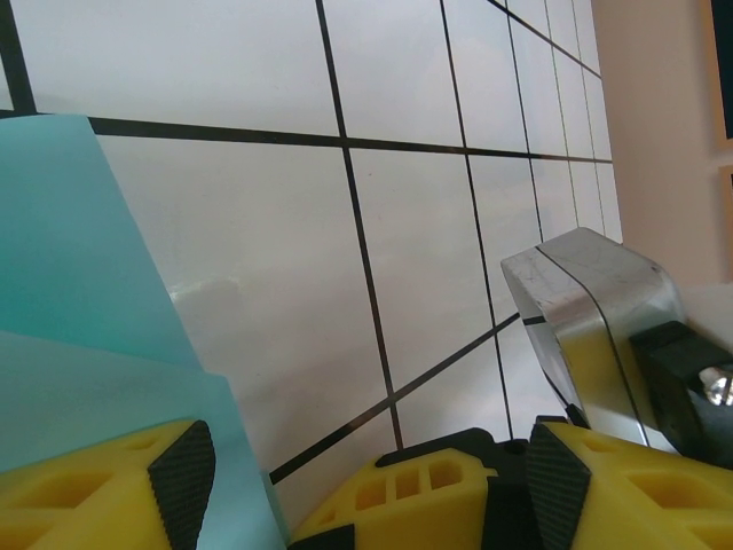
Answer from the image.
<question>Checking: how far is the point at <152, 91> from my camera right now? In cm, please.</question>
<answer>Depth: 11.4 centimeters.</answer>
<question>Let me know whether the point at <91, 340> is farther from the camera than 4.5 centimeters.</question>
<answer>Yep</answer>
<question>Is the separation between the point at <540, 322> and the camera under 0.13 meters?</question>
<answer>Yep</answer>
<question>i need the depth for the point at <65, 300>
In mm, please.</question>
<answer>Close to 90 millimeters.</answer>
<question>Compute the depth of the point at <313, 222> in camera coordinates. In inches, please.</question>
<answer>6.0 inches or so.</answer>
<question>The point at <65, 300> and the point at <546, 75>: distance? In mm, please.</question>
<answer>390 millimeters</answer>
